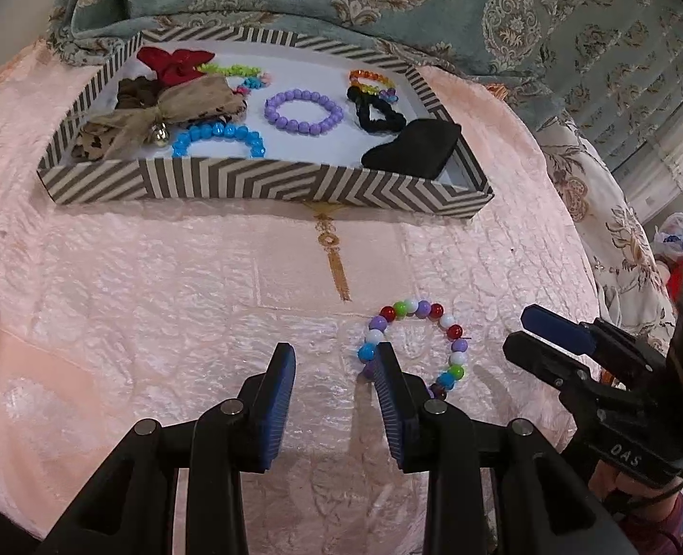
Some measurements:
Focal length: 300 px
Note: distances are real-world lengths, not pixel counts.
distance from the point at (531, 105) to the point at (420, 302) = 55.9 centimeters.
measured depth of the point at (203, 436) = 6.1 centimeters.
distance camera to the point at (327, 333) = 15.2 centimeters.
camera proximity the point at (488, 278) vs the point at (420, 302) = The point at (420, 302).
